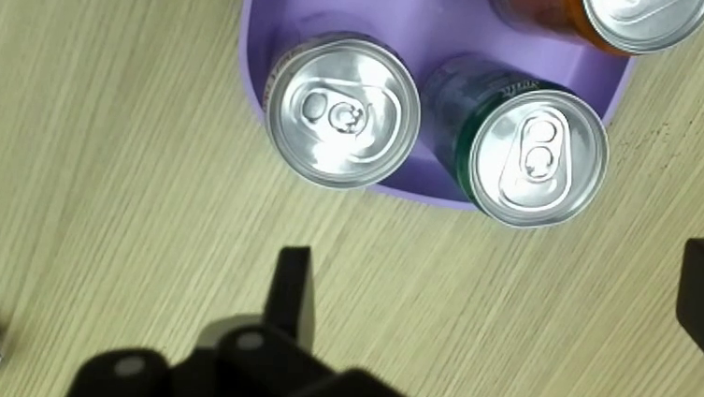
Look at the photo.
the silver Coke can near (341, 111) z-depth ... 0.240m.
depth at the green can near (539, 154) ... 0.252m.
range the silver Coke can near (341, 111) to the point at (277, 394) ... 0.151m.
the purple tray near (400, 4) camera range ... 0.335m.
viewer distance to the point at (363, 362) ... 0.398m.
